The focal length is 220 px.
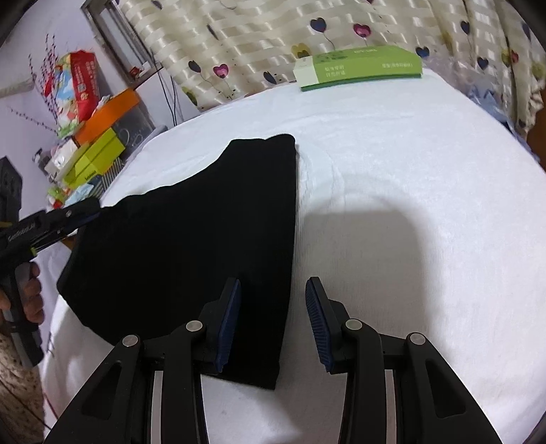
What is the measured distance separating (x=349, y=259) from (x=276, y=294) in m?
0.05

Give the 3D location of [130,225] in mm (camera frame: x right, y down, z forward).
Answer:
(-179, 3, 233)

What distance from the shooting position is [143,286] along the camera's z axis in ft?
0.55

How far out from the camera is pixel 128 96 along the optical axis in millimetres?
560

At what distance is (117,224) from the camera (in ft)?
0.82

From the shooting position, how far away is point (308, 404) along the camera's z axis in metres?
0.08

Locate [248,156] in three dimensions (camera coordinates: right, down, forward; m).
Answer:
(-0.026, -0.069, 0.223)

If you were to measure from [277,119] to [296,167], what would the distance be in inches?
5.16

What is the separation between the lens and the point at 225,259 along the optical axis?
0.15m

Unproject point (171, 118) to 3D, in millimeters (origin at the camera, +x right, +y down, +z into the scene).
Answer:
(-377, -392, 690)

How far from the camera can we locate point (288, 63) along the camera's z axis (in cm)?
49.2

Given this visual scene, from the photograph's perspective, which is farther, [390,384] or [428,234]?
[428,234]

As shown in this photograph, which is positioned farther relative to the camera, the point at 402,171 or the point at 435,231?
the point at 402,171

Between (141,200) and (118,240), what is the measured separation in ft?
0.22

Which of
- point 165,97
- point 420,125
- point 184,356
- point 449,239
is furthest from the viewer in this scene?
point 165,97

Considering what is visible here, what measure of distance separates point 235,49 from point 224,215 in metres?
0.49

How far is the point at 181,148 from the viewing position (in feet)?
1.20

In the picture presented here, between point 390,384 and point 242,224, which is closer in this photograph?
point 390,384

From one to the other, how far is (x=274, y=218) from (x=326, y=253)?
4.8 centimetres

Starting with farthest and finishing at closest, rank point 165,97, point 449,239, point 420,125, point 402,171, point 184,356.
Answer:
point 165,97, point 420,125, point 402,171, point 449,239, point 184,356

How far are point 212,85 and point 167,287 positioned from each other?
1.783ft

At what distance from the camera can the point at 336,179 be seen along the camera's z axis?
0.18m

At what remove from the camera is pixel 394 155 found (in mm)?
169
